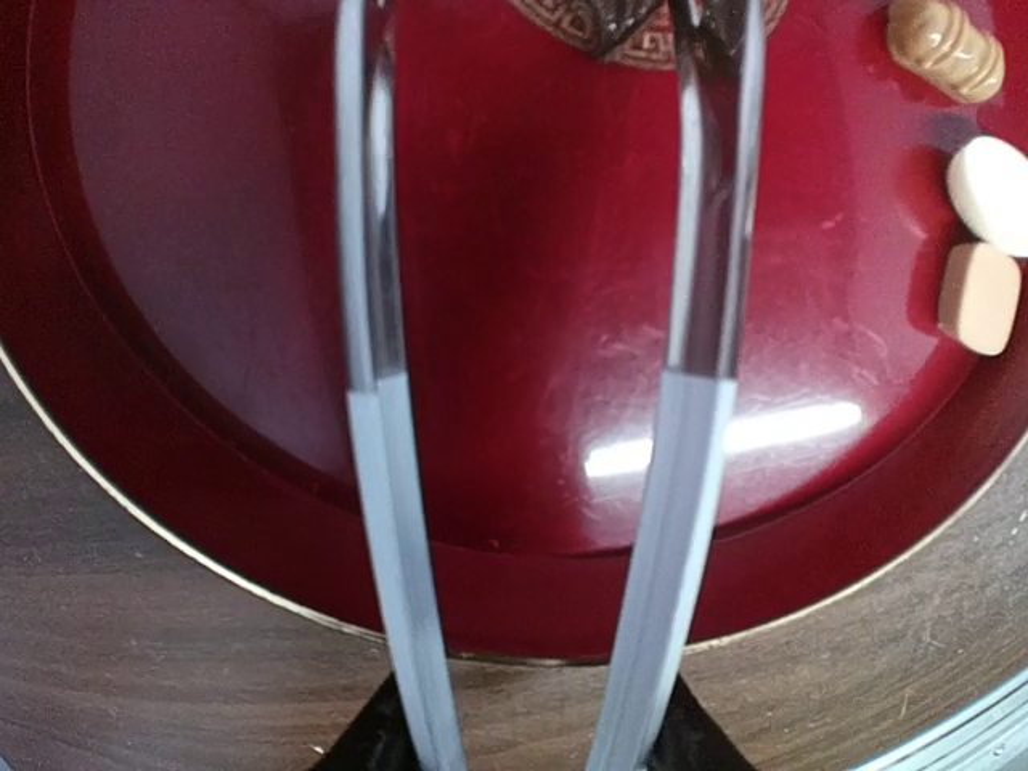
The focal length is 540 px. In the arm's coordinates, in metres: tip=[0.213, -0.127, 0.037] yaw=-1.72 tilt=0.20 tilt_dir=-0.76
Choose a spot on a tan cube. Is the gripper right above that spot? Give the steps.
Tan cube: at (980, 296)
Going straight down, the gripper lands at: (530, 663)
Offset right in the picture ~ 0.113 m
Offset up in the picture ~ 0.075 m
Picture right, in the arm's axes = (cos(yaw), sin(yaw)) = (cos(-1.72), sin(-1.72)) = (-0.149, -0.989)
Picture up, in the arm's axes = (-sin(yaw), cos(yaw)) = (0.989, -0.149)
Move = offset right * picture right + offset up * picture up = 0.113 * (-0.149, -0.989) + 0.075 * (0.989, -0.149) = (0.057, -0.123) m
New position = tip + move = (0.213, -0.127) + (0.057, -0.123) = (0.270, -0.250) m
Distance to move = sqrt(0.057**2 + (-0.123)**2) = 0.136 m
Lined up (within 0.02 m)? 0.136 >= 0.02, so no
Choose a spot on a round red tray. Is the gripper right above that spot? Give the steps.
Round red tray: at (169, 304)
Going straight down, the gripper lands at: (530, 663)
Offset right in the picture ~ -0.071 m
Offset up in the picture ~ 0.071 m
Picture right, in the arm's axes = (cos(yaw), sin(yaw)) = (cos(-1.72), sin(-1.72)) = (-0.149, -0.989)
Picture up, in the arm's axes = (-sin(yaw), cos(yaw)) = (0.989, -0.149)
Move = offset right * picture right + offset up * picture up = -0.071 * (-0.149, -0.989) + 0.071 * (0.989, -0.149) = (0.081, 0.060) m
New position = tip + move = (0.213, -0.127) + (0.081, 0.060) = (0.294, -0.067) m
Distance to move = sqrt(0.081**2 + 0.060**2) = 0.101 m
Lined up (within 0.02 m)? 0.101 >= 0.02, so no
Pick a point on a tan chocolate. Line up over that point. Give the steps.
Tan chocolate: at (934, 39)
Going straight down, the gripper lands at: (530, 663)
Offset right in the picture ~ 0.094 m
Offset up in the picture ~ 0.134 m
Picture right, in the arm's axes = (cos(yaw), sin(yaw)) = (cos(-1.72), sin(-1.72)) = (-0.149, -0.989)
Picture up, in the arm's axes = (-sin(yaw), cos(yaw)) = (0.989, -0.149)
Move = offset right * picture right + offset up * picture up = 0.094 * (-0.149, -0.989) + 0.134 * (0.989, -0.149) = (0.119, -0.113) m
New position = tip + move = (0.213, -0.127) + (0.119, -0.113) = (0.332, -0.240) m
Distance to move = sqrt(0.119**2 + (-0.113)**2) = 0.164 m
Lined up before moving (within 0.02 m)? 0.164 >= 0.02, so no
